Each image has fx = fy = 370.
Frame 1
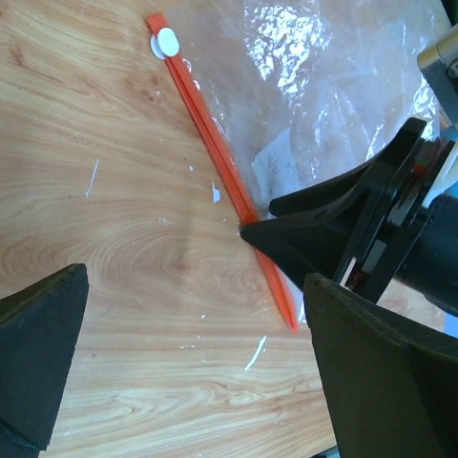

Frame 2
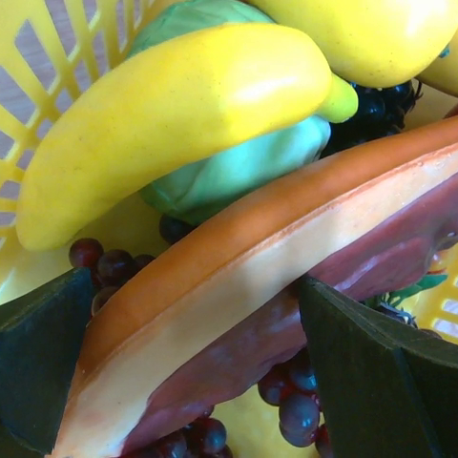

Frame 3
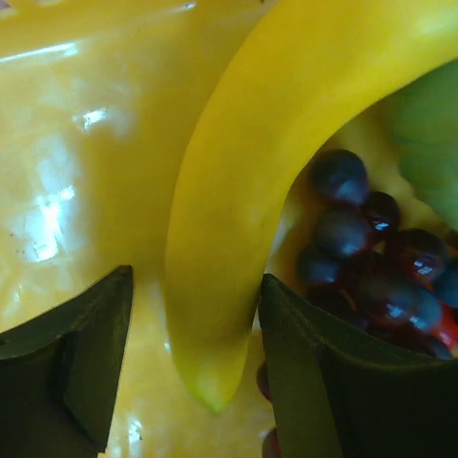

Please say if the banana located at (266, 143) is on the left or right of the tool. Right.
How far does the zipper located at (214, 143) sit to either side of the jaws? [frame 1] Right: 10 millimetres.
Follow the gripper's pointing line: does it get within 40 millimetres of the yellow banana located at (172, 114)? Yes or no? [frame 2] No.
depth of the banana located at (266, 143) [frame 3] 98 millimetres.
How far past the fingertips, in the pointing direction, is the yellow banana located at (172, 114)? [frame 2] 11 millimetres.
